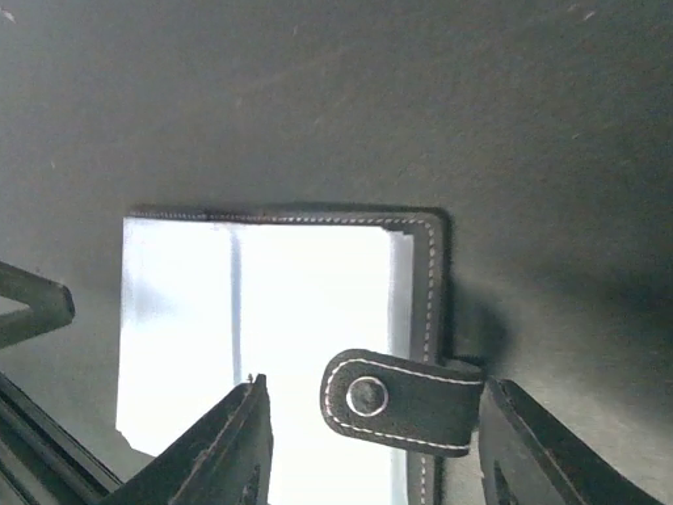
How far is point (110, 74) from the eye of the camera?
0.245m

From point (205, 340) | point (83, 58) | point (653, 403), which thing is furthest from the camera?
point (83, 58)

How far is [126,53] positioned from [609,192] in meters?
0.215

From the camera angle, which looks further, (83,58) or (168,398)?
(83,58)

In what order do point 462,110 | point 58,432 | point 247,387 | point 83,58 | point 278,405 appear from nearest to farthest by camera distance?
point 247,387 → point 462,110 → point 278,405 → point 83,58 → point 58,432

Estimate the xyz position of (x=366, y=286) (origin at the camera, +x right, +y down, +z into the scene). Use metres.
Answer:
(0.009, 0.010, 0.150)

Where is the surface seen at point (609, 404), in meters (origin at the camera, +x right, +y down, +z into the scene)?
(0.065, 0.036, 0.121)

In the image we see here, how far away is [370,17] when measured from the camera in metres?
0.156

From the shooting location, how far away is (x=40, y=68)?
0.288 meters

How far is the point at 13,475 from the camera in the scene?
12.64 inches

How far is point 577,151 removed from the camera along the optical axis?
0.122 meters

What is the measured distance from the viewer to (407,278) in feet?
0.481

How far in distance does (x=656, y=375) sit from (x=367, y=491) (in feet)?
0.275

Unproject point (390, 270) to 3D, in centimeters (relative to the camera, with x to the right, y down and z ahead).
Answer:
(1.5, 0.5, 14.5)

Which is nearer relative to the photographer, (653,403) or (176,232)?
(653,403)

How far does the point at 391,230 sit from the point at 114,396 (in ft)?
0.574

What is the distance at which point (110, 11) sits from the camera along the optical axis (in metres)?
0.243

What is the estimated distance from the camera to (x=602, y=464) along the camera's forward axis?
0.208ft

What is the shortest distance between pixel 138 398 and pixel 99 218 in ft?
0.301

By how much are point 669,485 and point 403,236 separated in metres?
0.087

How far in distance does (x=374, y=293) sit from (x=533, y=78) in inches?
2.84

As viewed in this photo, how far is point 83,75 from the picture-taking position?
0.854 ft
